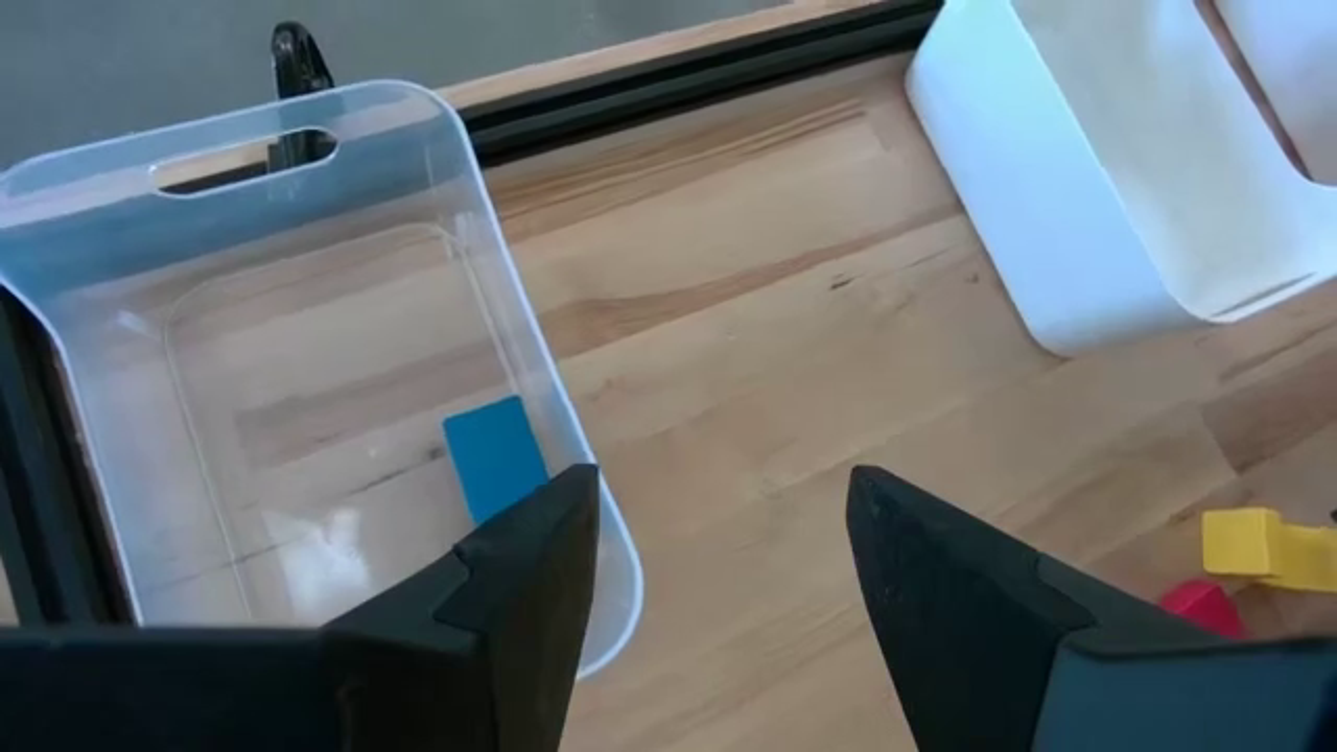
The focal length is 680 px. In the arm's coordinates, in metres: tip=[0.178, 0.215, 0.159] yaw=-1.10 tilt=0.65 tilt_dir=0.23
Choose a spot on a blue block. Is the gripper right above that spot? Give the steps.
Blue block: pixel (489, 435)
Spot straight below the gripper: (623, 546)
Gap right in the picture ≈ -0.053 m
Gap up in the picture ≈ 0.037 m
Picture right, in the arm's axes = (cos(yaw), sin(yaw)) = (cos(-1.10), sin(-1.10)) = (0.454, -0.891)
Picture up, in the arm's axes = (-sin(yaw), cos(yaw)) = (0.891, 0.454)
Move = gap right × picture right + gap up × picture up = -0.053 × (0.454, -0.891) + 0.037 × (0.891, 0.454) = (0.009, 0.064) m
Target = tip + move = (0.178, 0.215) + (0.009, 0.064) = (0.187, 0.279) m
Length of the move = √(0.009² + 0.064²) = 0.065 m
Lined up (within 0.02 m)? 0.065 ≥ 0.02, so no
